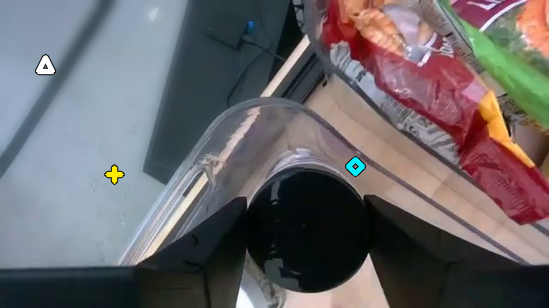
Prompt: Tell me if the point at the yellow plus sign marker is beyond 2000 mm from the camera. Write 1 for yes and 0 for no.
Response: 0

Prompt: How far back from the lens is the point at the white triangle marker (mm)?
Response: 1163

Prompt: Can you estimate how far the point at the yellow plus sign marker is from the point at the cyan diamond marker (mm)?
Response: 1064

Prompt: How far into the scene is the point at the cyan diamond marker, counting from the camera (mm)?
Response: 200

